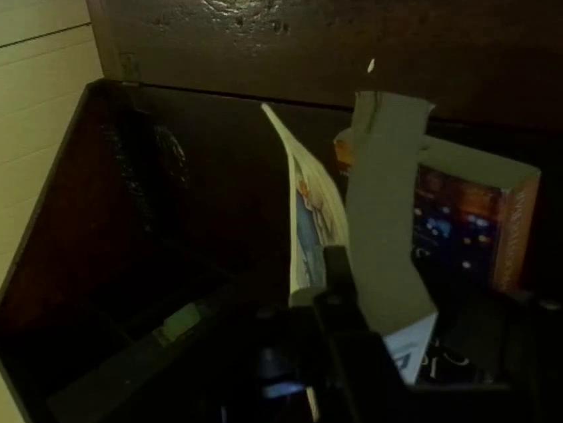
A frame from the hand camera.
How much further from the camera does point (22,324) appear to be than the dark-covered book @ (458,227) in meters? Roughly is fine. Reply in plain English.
Point (22,324) is more remote from the camera than the dark-covered book @ (458,227) by 0.37 metres.
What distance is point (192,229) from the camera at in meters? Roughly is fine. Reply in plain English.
The camera is separated from point (192,229) by 0.64 metres.
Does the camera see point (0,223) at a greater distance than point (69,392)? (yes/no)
Yes
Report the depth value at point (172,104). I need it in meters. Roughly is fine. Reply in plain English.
The depth at point (172,104) is 0.54 metres.
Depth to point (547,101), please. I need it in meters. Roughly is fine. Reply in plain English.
From the lens, point (547,101) is about 0.24 metres away.
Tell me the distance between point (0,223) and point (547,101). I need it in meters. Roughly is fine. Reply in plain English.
In the real scene, point (0,223) and point (547,101) are separated by 0.91 metres, point to point.
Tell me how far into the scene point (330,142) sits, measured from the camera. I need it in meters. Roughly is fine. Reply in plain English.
The z-distance from the camera to point (330,142) is 0.37 metres.
